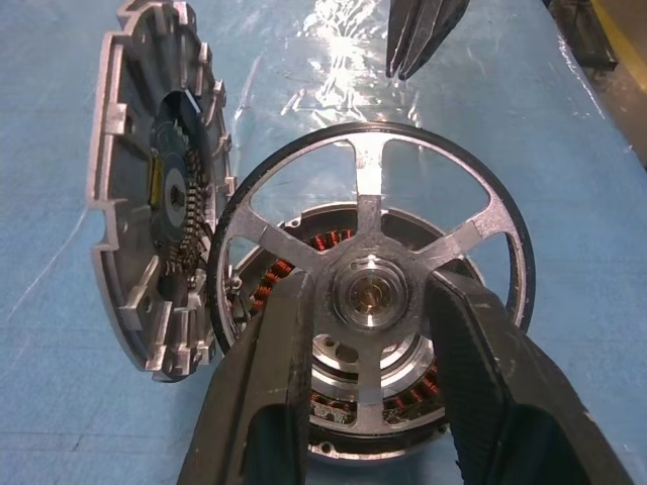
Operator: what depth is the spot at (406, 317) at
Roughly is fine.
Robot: 10 centimeters.
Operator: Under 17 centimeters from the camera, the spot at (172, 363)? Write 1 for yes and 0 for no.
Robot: 1
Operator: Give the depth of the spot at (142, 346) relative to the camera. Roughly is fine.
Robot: 8 centimeters.
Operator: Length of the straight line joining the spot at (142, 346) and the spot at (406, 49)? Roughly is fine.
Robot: 14 centimeters.
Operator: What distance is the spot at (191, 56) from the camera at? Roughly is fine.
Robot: 11 centimeters.
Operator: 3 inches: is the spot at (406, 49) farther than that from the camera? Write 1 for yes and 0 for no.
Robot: 1
